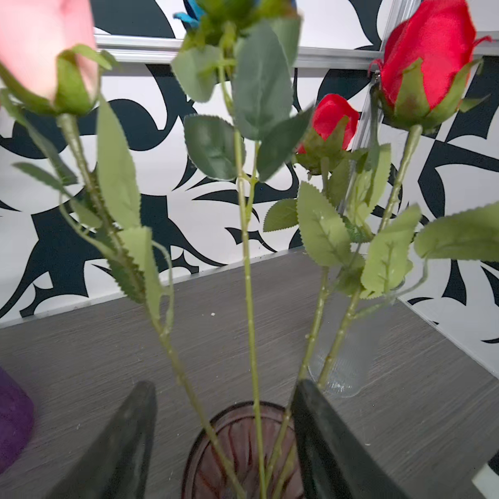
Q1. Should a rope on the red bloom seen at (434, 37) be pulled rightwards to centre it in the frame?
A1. no

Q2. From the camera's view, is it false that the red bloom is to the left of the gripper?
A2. yes

